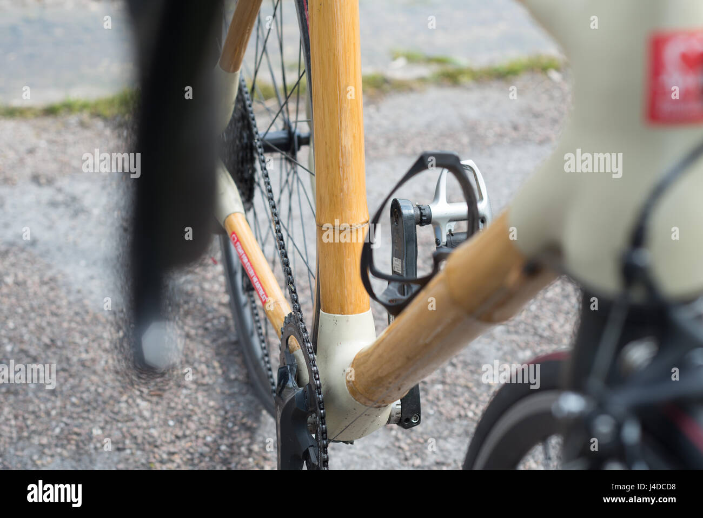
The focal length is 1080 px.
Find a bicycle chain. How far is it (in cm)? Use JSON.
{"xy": [292, 291], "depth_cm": 91.2}
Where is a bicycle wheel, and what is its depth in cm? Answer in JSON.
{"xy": [521, 426], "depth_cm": 69.9}
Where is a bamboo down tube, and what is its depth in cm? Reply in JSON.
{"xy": [446, 315], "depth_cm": 68.5}
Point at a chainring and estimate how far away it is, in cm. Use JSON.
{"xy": [299, 405], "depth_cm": 88.6}
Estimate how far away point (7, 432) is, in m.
1.180
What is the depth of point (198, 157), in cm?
108.3
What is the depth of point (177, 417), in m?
1.221
